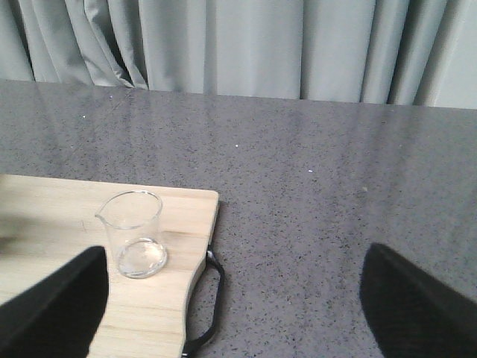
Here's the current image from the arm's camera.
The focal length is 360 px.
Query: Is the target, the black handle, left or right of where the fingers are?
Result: The answer is left.
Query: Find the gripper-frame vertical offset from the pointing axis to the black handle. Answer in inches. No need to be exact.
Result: About 6 inches down.
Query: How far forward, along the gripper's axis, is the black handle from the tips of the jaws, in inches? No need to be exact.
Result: Around 4 inches to go.
